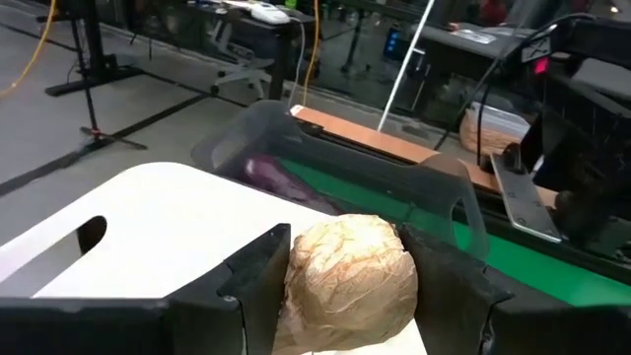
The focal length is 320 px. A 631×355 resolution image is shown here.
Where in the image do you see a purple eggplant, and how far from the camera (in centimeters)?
(281, 177), 26.5 centimeters

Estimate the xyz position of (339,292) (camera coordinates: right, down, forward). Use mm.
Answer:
(5, 29, 83)

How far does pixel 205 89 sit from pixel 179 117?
532 mm

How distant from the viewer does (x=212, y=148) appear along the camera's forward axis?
235mm

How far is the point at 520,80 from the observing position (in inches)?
18.99

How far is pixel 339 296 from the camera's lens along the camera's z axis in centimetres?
8.2

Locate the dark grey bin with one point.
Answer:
(325, 163)

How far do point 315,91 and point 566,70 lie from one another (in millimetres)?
2671

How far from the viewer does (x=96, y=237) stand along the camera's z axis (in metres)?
0.173

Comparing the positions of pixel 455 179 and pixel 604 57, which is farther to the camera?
pixel 604 57

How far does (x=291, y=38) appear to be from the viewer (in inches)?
66.13

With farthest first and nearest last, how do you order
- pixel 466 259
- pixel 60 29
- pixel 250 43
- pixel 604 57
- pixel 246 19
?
1. pixel 60 29
2. pixel 250 43
3. pixel 246 19
4. pixel 604 57
5. pixel 466 259

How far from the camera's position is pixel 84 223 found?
0.546ft

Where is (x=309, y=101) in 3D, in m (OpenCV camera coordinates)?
(-0.081, -0.681, 2.735)

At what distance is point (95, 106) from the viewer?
6.335 ft

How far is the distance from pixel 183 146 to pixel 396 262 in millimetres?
1892

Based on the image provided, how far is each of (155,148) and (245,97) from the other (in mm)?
955

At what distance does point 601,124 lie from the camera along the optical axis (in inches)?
12.88

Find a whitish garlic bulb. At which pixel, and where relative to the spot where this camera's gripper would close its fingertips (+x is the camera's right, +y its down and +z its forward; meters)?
(347,279), offset (-0.003, 0.007, -0.026)

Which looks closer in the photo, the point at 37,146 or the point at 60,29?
the point at 37,146
